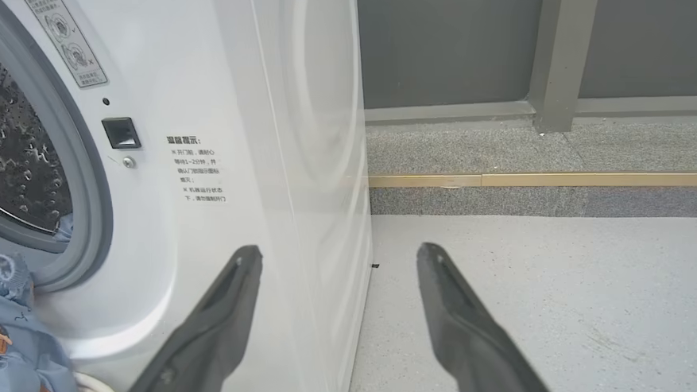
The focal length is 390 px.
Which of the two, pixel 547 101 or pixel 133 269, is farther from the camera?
pixel 547 101

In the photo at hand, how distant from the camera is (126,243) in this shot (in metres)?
0.329

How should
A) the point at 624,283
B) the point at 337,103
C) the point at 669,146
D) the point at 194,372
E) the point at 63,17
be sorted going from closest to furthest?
the point at 194,372 → the point at 63,17 → the point at 337,103 → the point at 624,283 → the point at 669,146

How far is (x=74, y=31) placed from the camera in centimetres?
23.4

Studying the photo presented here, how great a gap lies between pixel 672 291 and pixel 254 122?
0.849 meters

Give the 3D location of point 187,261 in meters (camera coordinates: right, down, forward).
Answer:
(-0.125, 0.051, 0.299)

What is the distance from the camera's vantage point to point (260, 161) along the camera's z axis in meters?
0.260

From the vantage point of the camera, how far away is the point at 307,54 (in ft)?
1.127

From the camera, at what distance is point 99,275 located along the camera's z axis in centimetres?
36.2

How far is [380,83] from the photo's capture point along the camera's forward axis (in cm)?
116.2

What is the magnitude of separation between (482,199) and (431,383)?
0.494 m

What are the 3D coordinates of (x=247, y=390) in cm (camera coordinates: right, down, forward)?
(-10.0, 19.2, 38.0)

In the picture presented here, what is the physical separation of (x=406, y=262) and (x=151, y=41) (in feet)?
2.363

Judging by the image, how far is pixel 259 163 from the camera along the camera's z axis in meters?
0.258

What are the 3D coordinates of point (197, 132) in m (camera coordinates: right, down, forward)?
(-0.093, -0.039, 0.239)

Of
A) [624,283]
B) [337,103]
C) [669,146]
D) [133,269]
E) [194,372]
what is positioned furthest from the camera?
[669,146]

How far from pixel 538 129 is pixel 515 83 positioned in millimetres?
148

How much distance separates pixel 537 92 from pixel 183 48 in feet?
3.509

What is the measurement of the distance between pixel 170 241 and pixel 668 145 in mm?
1144

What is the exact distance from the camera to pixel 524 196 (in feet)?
3.077

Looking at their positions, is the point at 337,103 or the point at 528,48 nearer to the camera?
the point at 337,103

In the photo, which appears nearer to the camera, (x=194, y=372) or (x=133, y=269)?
(x=194, y=372)

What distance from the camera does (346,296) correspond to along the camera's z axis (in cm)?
54.3
